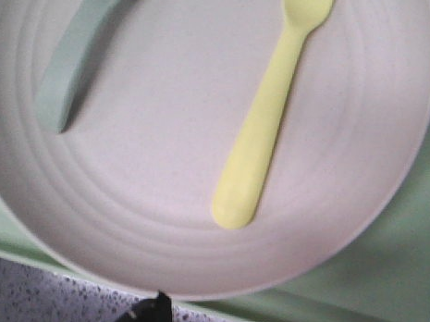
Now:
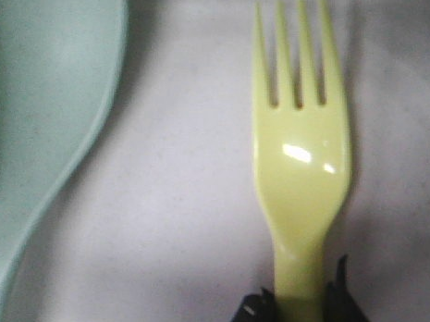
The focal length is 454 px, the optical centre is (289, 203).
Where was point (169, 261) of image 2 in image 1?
[187, 46]
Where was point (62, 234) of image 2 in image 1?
[131, 24]
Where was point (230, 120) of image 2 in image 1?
out of view
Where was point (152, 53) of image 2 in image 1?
out of view
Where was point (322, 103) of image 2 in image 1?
out of view
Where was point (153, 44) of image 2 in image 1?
out of view
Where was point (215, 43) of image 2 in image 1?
out of view
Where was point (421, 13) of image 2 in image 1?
out of view
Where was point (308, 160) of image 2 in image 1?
out of view
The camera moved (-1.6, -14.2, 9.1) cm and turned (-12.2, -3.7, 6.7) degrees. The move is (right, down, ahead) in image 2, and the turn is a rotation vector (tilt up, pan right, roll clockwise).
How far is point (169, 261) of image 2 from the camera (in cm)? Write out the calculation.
In image 1: (187, 46)
Lens distortion: small
Without the rotation = (187, 46) rotated by (12.2, 3.7, -6.7) degrees = (184, -56)
Disparity in y = -56 − 261 = -317 px
Pixels from centre = -56 − 203 = -259 px
Depth = (focal length × move down − pixels from centre × move ahead) / disparity = (454 × (-14.2) − (-259) × 9.1) / (-317) = (-6446.8 − (-2356.9)) / (-317) = -4089.9 / (-317) = 12.9 cm
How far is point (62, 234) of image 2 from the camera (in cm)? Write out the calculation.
In image 1: (131, 24)
Lens distortion: small
Without the rotation = (131, 24) rotated by (12.2, 3.7, -6.7) degrees = (120, -73)
Disparity in y = -73 − 234 = -307 px
Pixels from centre = -73 − 203 = -276 px
Depth = (focal length × move down − pixels from centre × move ahead) / disparity = (454 × (-14.2) − (-276) × 9.1) / (-307) = (-6446.8 − (-2511.6)) / (-307) = -3935.2 / (-307) = 12.8 cm
